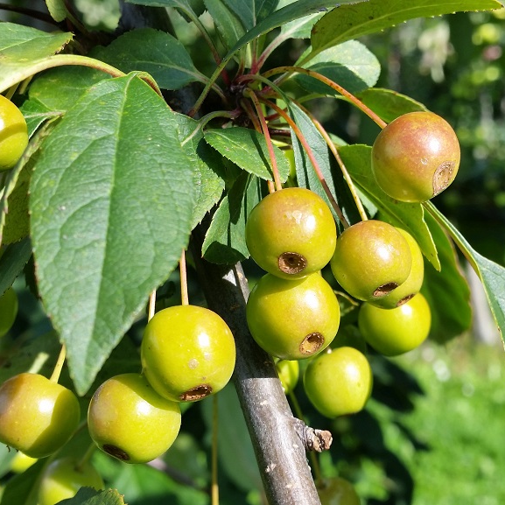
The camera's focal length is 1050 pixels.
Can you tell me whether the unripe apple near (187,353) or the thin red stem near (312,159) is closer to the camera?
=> The unripe apple
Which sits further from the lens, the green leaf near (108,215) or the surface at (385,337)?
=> The surface at (385,337)
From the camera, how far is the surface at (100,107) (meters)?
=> Roughly 0.22 m
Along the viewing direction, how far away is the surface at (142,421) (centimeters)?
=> Roughly 24 cm
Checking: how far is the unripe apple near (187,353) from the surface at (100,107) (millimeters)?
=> Roughly 55 mm
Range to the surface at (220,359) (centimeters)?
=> Roughly 23 cm
